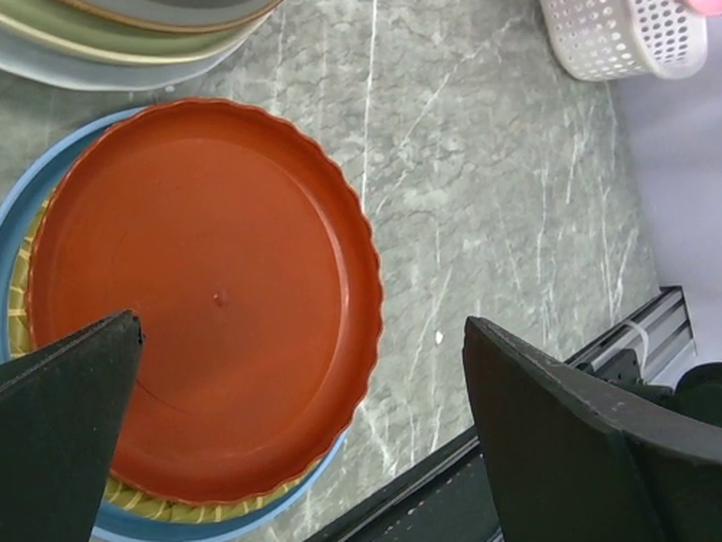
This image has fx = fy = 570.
Operator: Moving left or right — which one takes the gripper away from the blue plate near (117, 526)?
Robot: Right
Operator: i want the yellow woven plate near (127, 498) where the blue plate near (117, 526) is. how far left/right, up/down and forward/back in camera terms?
Robot: Left 0.6 cm, down 1.4 cm, forward 0.6 cm
Operator: In the photo, does the red plate near (206, 219) sit to the right or to the left of the fingertips?
Robot: Left
Operator: Is advancing the gripper 5 cm too little to take its fingertips up to the red plate near (206, 219)? True or false?
Robot: True
Operator: Assuming the red plate near (206, 219) stays put, should the blue plate near (117, 526) be carried down or up in the picture to reach it?
Robot: Up
